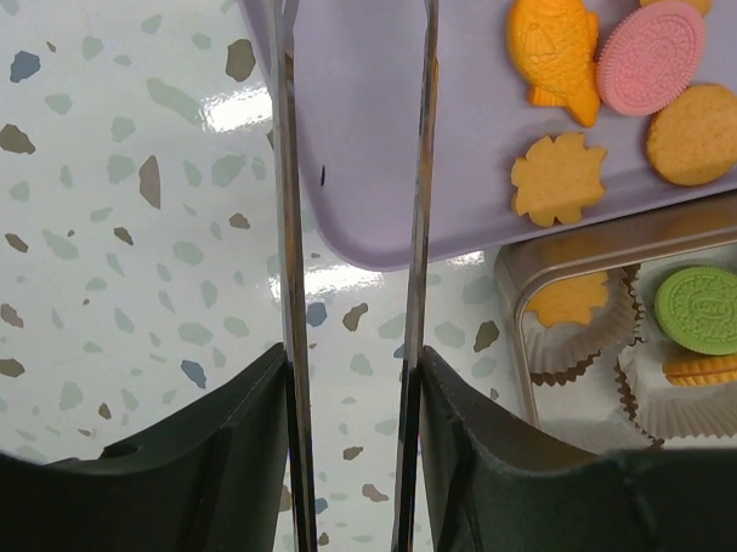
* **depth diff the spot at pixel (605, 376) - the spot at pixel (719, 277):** 4 cm
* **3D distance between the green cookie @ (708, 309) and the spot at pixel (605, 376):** 6 cm
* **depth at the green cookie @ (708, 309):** 22 cm
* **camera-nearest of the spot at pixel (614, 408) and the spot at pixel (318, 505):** The spot at pixel (614, 408)
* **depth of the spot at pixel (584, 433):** 26 cm
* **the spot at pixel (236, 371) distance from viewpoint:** 29 cm
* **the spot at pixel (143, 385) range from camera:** 30 cm
